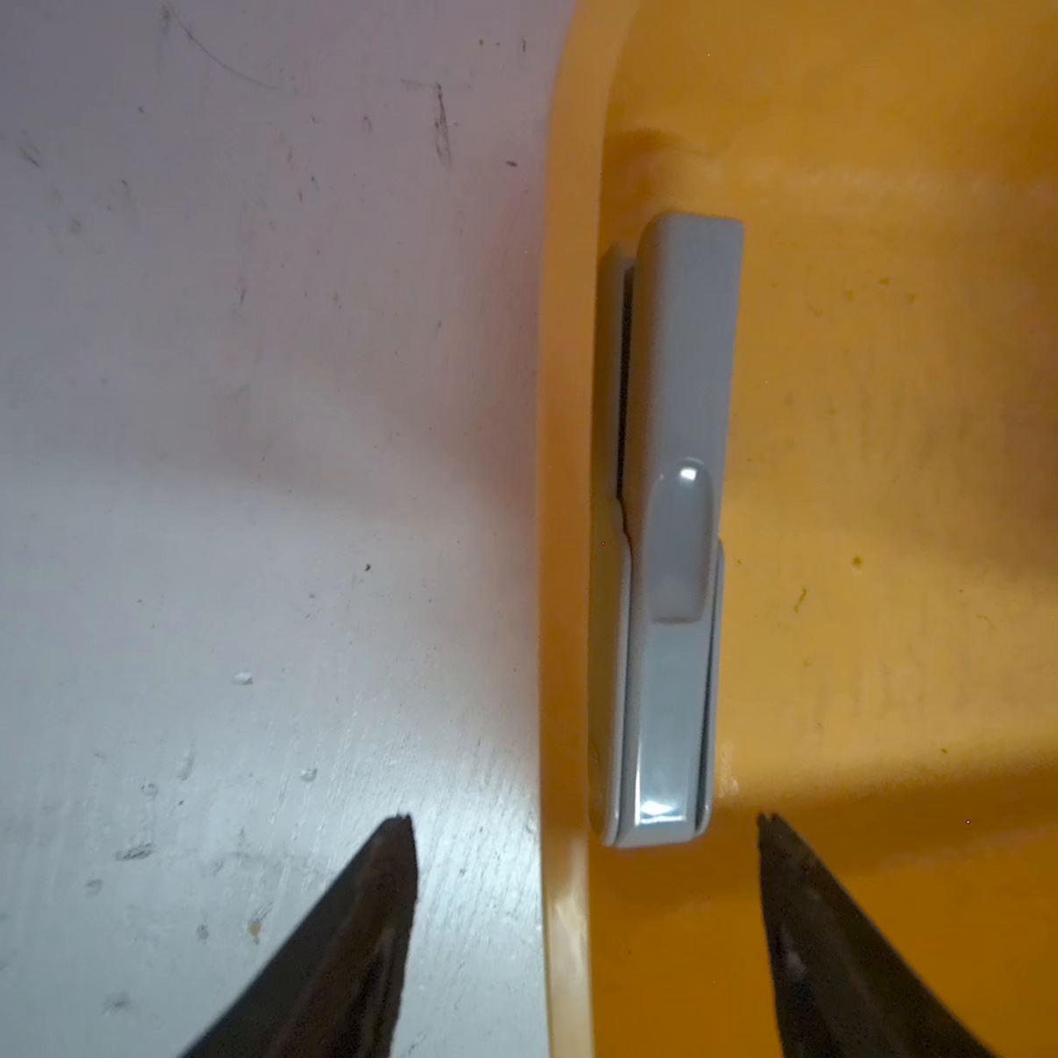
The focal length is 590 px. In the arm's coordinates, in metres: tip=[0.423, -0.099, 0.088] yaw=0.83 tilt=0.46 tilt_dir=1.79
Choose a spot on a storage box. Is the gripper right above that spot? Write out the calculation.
Storage box: pixel (1012, 460)
Going straight down, the gripper lands at: (506, 689)
Offset right in the picture: about 0.166 m
Offset up in the picture: about 0.058 m
Picture right, in the arm's axes = (cos(yaw), sin(yaw)) = (cos(0.83), sin(0.83)) = (0.675, 0.738)
Picture up, in the arm's axes = (-sin(yaw), cos(yaw)) = (-0.738, 0.675)
Move = offset right * picture right + offset up * picture up = 0.166 * (0.675, 0.738) + 0.058 * (-0.738, 0.675) = (0.069, 0.162) m
New position = tip + move = (0.423, -0.099) + (0.069, 0.162) = (0.492, 0.063) m
Distance to move = sqrt(0.069^2 + 0.162^2) = 0.176 m
Lined up (within 0.02 m)? 0.176 >= 0.02, so no
